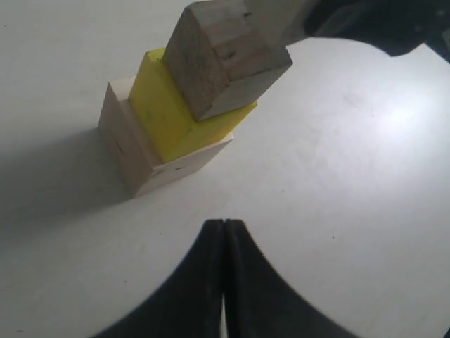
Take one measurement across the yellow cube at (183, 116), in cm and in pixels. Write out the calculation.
True size ~ 7.8 cm
Opposite edges: (132, 87), (221, 139)
Apparent size = sqrt((221 - 132)**2 + (139 - 87)**2) = 103 px
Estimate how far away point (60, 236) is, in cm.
28.7
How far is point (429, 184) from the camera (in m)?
0.511
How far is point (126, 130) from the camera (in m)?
0.275
